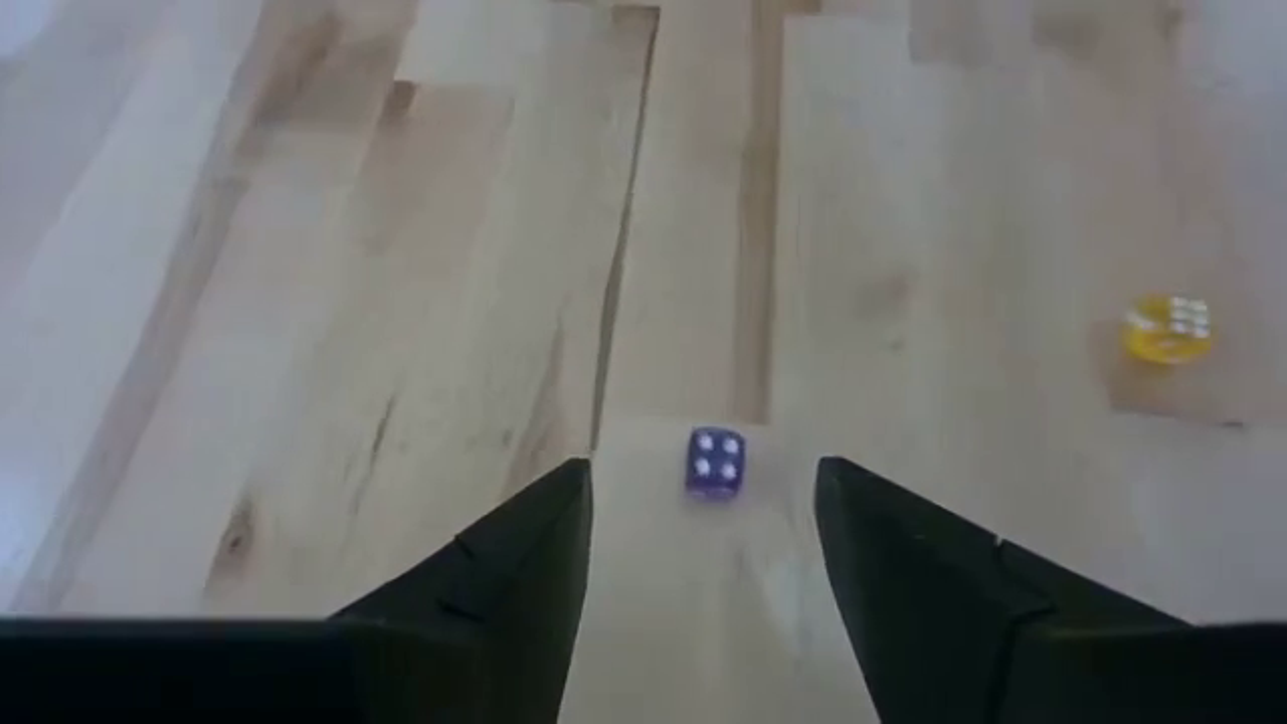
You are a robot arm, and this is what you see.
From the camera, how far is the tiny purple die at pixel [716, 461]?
About 159 millimetres
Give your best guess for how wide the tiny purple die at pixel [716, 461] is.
About 14 millimetres
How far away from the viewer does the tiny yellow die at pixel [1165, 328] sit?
About 166 millimetres
